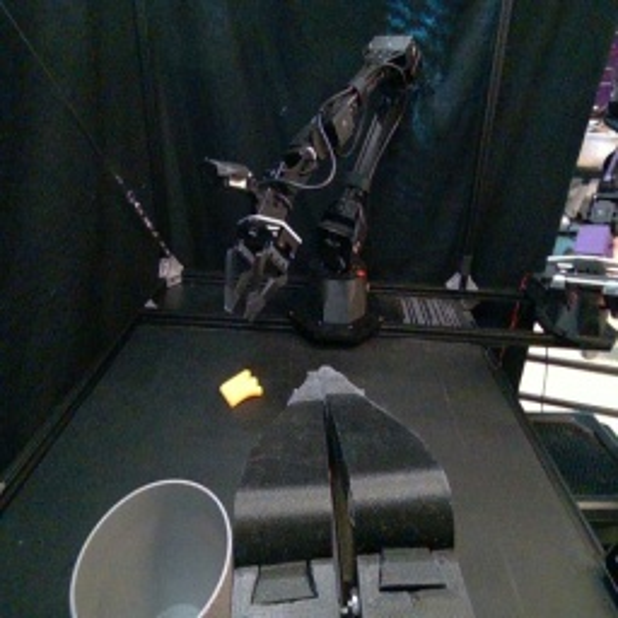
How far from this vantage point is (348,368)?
723mm
